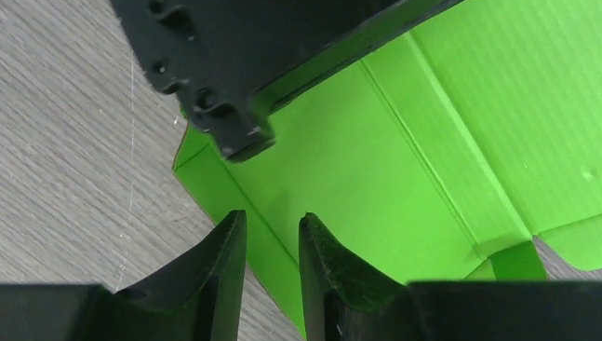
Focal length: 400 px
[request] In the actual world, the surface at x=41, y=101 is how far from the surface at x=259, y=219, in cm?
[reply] ~10.8 centimeters
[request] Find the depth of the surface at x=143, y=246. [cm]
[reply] ~18.2 centimeters
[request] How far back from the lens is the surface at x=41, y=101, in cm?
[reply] ~16.8 centimeters
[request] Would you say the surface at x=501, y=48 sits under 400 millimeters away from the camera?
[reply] yes
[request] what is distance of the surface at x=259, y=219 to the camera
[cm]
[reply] ~18.0 centimeters
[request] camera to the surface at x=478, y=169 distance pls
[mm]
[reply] ~187 millimeters
